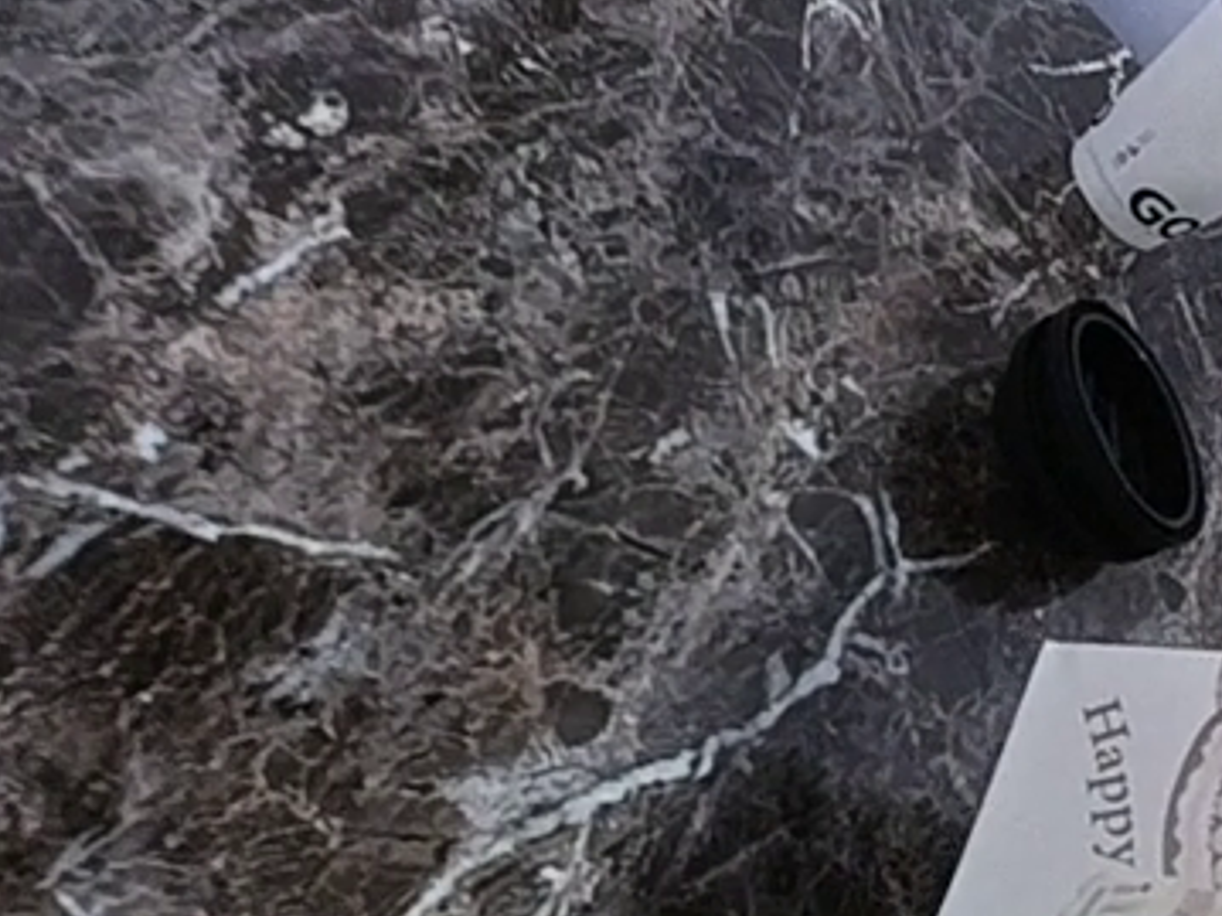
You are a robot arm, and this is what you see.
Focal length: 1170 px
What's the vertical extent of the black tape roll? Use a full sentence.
As it sits, the black tape roll is 43 mm tall.
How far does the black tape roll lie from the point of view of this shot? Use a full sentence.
The distance between the camera and the black tape roll comes out to 348 mm.
